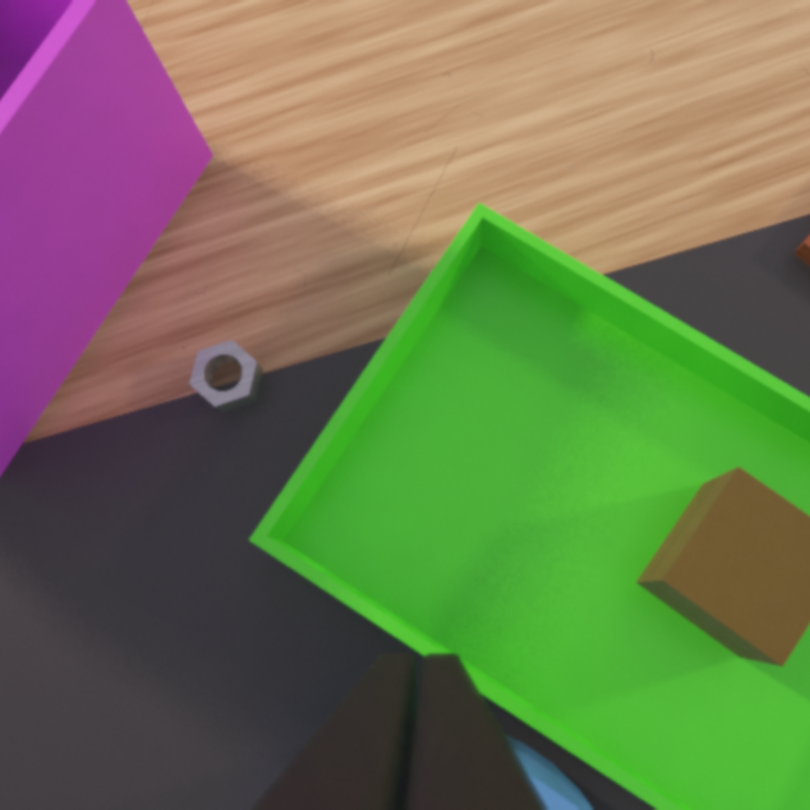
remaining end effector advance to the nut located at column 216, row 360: 10.6 centimeters
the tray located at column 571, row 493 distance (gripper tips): 10.2 centimeters
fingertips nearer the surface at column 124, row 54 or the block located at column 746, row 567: The block located at column 746, row 567
